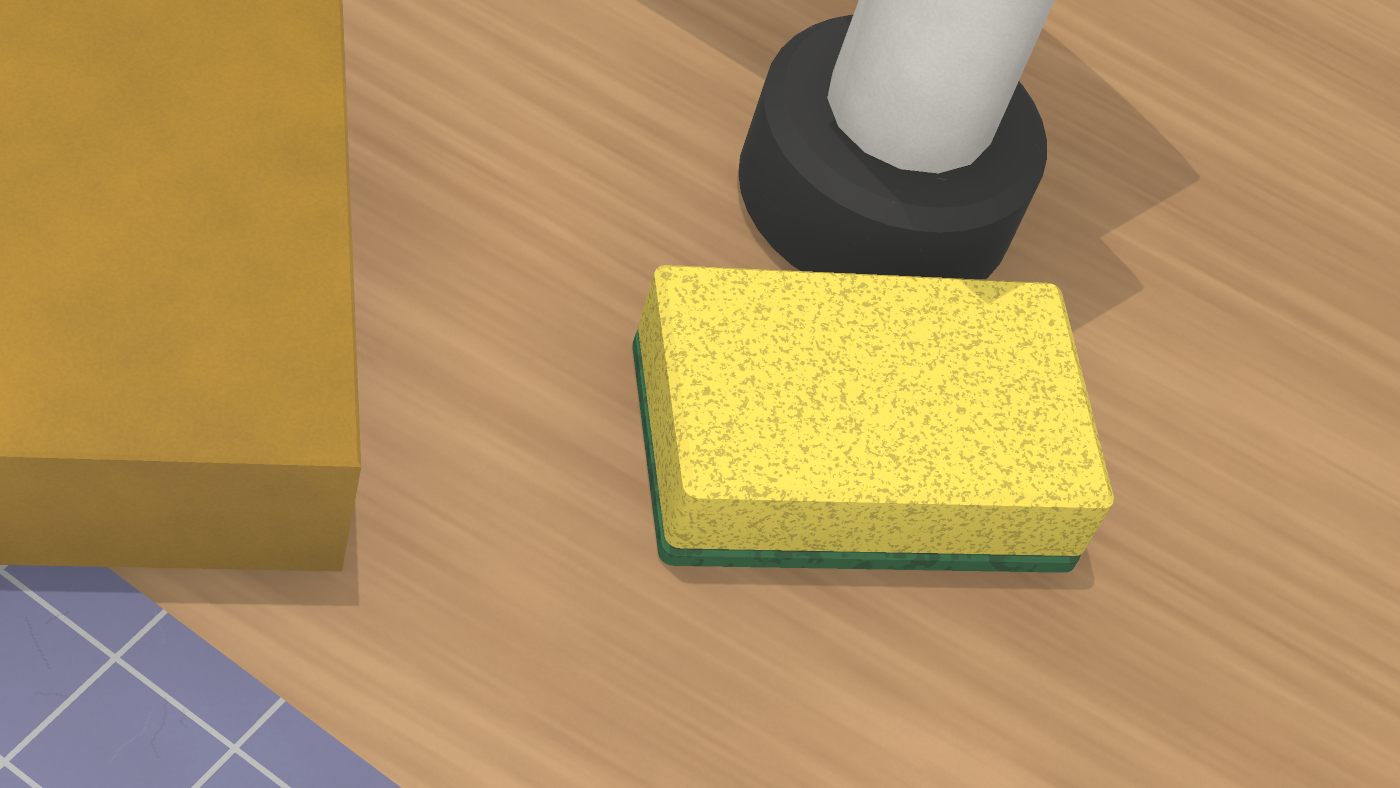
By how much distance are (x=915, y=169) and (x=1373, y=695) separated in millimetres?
158

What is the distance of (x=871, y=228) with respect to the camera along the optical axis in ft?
1.912

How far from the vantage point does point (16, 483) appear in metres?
0.488

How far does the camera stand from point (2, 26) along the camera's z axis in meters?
0.544

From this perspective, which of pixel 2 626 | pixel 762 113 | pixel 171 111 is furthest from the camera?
pixel 762 113

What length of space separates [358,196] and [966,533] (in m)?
0.164

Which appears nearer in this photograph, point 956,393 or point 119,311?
point 119,311

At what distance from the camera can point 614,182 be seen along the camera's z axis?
61.3 cm

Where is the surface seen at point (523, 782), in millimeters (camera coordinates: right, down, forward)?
(-36, 78, 510)

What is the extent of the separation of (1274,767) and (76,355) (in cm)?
26.9

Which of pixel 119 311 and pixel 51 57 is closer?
pixel 119 311

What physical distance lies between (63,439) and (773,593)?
0.157 m

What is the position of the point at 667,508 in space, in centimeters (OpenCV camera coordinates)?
(-0.7, 2.5, 54.2)

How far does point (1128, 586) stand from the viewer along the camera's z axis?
0.572 m

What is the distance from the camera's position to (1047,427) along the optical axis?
557 millimetres

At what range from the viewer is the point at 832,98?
0.592 m

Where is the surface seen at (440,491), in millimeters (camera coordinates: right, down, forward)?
(-56, 21, 548)

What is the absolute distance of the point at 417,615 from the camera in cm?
52.8

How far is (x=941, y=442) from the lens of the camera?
1.797 feet

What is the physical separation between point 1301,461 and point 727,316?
0.494ft

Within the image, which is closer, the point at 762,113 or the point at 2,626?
the point at 2,626

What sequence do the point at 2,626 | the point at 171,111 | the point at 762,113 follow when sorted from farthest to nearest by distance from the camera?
the point at 762,113
the point at 171,111
the point at 2,626

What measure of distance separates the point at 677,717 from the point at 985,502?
0.081 m
